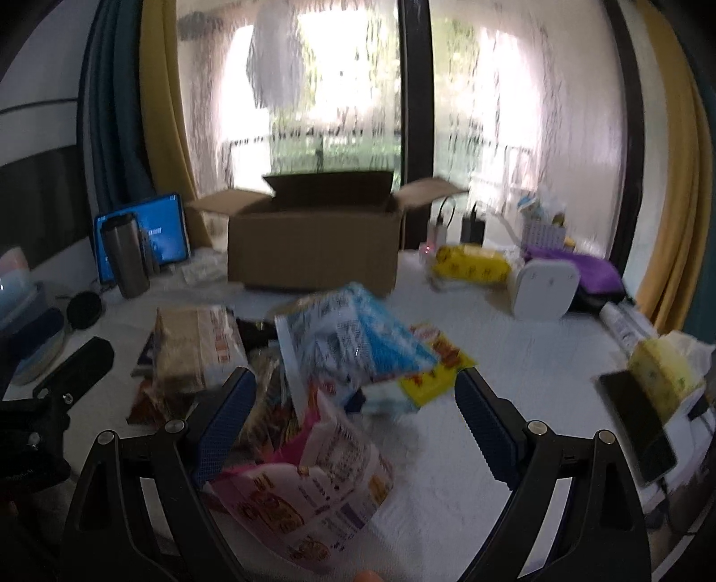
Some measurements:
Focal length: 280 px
Depth difference? the point at column 427, row 60 vs. the open cardboard box at pixel column 313, row 242.
Answer: Roughly 6.4 centimetres
Depth difference? the point at column 436, row 331 vs. the point at column 446, row 389.
Answer: Roughly 4.8 centimetres
Depth difference? the point at column 207, row 264 vs. the point at column 497, row 453.
Answer: Roughly 47.2 centimetres
Please report the distance between the lens and the point at column 502, row 116.
Answer: Roughly 52.7 centimetres
Depth estimate for the point at column 492, row 96, please.
Answer: Roughly 50.0 centimetres
